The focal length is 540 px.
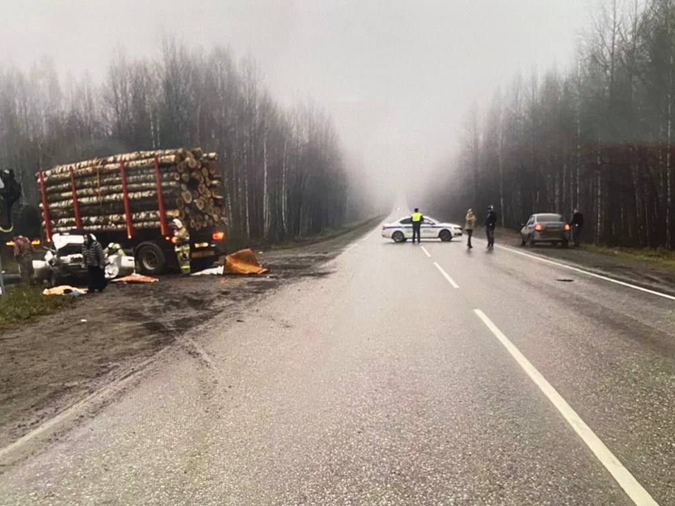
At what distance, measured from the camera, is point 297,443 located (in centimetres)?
379

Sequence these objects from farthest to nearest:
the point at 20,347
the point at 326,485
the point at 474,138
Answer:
1. the point at 474,138
2. the point at 20,347
3. the point at 326,485

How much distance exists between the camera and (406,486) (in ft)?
10.4

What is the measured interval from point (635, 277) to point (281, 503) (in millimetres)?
12965

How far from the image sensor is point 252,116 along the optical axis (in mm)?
38739

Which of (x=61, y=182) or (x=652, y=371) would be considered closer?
(x=652, y=371)

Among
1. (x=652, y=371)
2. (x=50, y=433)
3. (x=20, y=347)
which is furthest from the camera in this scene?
(x=20, y=347)

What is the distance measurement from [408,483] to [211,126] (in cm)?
3599

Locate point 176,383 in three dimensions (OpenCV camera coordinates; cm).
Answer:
(-159, 129, 528)

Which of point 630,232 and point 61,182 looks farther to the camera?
point 630,232

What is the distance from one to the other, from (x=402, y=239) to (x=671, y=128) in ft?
45.4

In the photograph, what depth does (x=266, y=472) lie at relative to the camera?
3.36 m

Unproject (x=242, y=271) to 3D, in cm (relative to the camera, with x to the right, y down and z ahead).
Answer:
(-268, 52, 1507)

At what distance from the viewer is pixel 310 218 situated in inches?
2229

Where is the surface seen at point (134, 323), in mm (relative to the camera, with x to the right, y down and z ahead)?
(-3235, 1133, 8520)

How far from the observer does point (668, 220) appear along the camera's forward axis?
2442cm

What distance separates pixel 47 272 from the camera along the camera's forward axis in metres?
13.8

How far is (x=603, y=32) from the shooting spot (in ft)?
93.1

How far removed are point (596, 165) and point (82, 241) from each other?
25.7m

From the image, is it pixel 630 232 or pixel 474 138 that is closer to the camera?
pixel 630 232

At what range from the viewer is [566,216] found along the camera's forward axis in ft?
128

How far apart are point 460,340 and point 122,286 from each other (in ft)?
31.2

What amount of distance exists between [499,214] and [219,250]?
2003 inches
